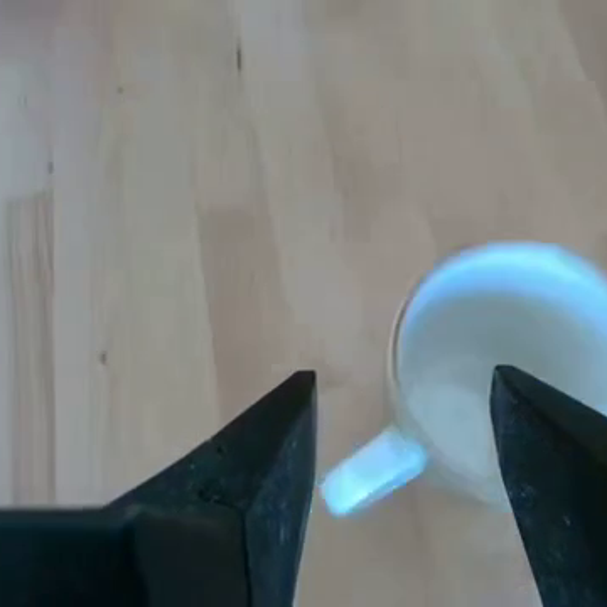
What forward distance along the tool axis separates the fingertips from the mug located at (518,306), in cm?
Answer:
9.1 centimeters.
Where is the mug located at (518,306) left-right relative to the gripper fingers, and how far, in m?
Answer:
0.050 meters to the right.
